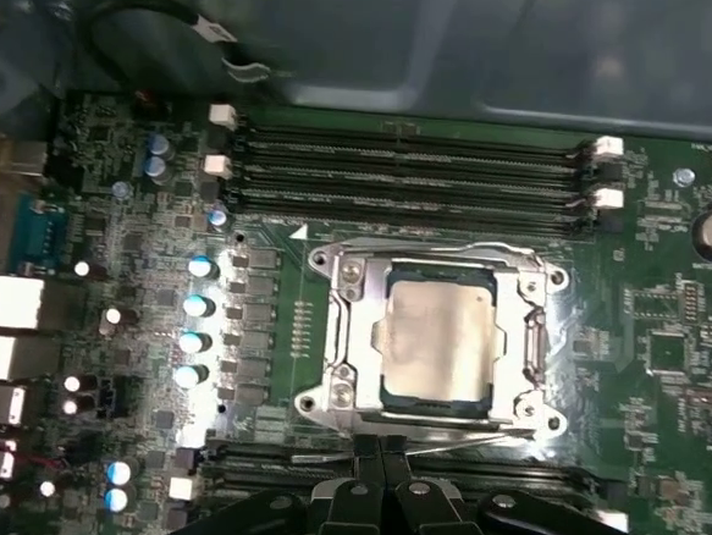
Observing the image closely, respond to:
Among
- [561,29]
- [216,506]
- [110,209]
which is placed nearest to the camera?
[561,29]

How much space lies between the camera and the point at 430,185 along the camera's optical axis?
7.65 inches

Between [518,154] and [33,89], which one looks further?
[518,154]

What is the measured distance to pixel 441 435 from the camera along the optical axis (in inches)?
7.13

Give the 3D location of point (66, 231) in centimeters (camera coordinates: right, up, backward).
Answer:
(-11.4, 1.4, -18.9)

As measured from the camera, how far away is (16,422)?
0.164 meters

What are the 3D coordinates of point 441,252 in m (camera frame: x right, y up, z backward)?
(0.033, 0.006, -0.191)

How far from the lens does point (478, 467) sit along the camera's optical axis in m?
0.179

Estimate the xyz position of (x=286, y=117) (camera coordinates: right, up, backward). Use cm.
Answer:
(-2.8, 6.1, -19.7)

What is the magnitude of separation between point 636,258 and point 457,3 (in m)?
0.124

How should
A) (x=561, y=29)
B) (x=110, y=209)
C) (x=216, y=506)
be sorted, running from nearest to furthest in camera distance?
(x=561, y=29), (x=216, y=506), (x=110, y=209)

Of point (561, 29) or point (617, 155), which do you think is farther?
point (617, 155)

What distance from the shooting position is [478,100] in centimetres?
18.9

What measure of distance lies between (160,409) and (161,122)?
114 mm

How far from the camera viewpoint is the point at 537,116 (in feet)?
0.641

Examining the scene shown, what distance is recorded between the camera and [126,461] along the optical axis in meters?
0.177

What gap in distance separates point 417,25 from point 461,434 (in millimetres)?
142

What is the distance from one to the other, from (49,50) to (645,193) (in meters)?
0.223

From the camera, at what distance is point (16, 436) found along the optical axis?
0.542 ft

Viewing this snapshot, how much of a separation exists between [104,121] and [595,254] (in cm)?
20.6

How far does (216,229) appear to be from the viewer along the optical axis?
0.190 m

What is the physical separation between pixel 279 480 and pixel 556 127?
6.94 inches
